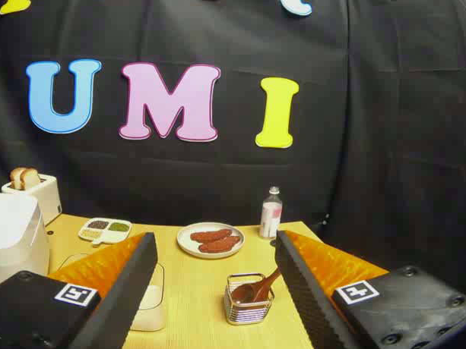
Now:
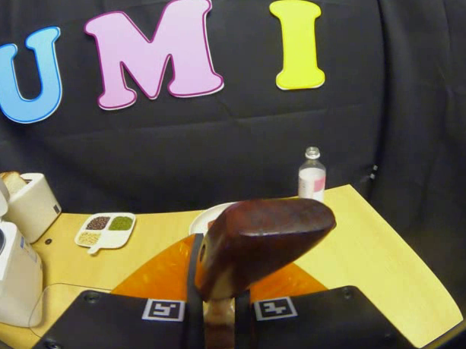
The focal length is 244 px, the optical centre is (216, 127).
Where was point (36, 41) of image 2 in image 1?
[78, 68]
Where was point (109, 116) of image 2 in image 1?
[125, 143]
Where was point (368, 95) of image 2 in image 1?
[326, 156]
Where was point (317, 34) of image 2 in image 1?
[292, 107]
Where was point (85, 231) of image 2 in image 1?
[87, 228]
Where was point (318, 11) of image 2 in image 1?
[296, 88]
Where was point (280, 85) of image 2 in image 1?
[257, 142]
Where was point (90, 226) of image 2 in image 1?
[91, 226]
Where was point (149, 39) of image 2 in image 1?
[169, 92]
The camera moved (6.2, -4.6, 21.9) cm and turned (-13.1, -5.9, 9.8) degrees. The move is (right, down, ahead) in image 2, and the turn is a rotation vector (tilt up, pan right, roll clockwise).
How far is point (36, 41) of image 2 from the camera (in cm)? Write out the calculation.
In image 1: (78, 68)
Lens distortion: too large to triangulate
Depth by eye ~ 55.9 cm
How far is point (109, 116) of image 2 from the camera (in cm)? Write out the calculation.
In image 1: (125, 143)
Lens distortion: too large to triangulate
Depth by eye ~ 65.5 cm
